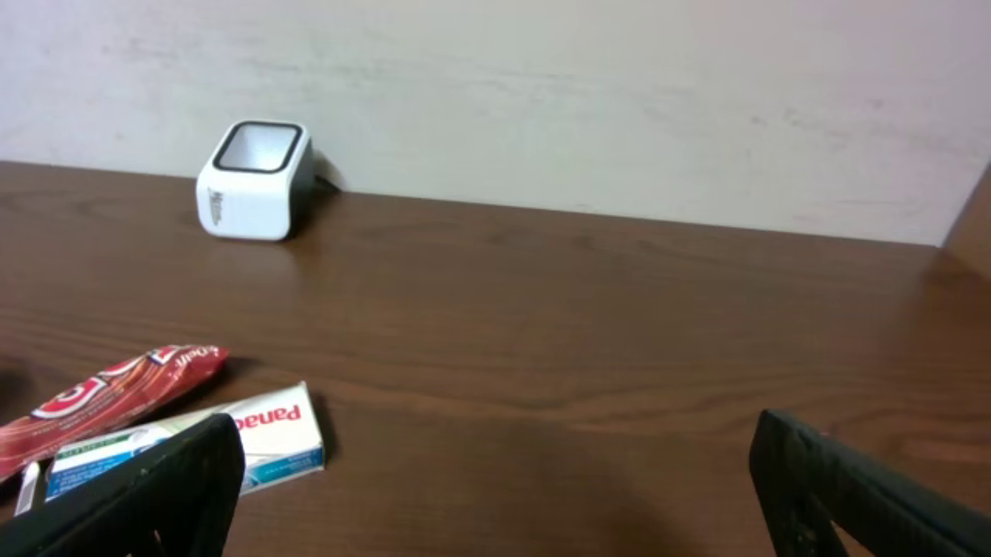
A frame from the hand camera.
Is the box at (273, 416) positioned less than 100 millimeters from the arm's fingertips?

no

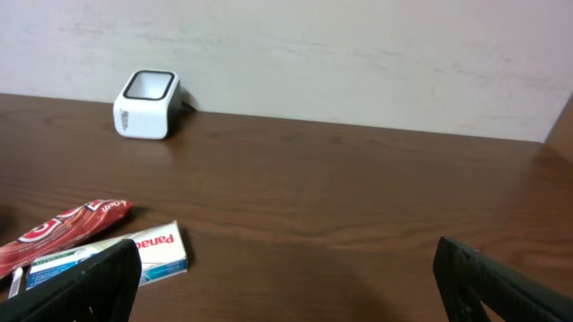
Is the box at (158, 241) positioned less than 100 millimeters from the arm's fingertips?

no

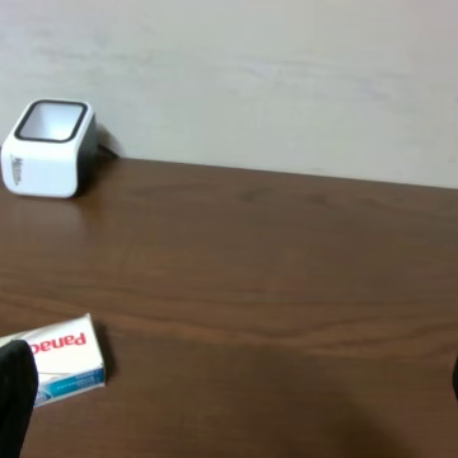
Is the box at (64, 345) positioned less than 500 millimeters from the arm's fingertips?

yes

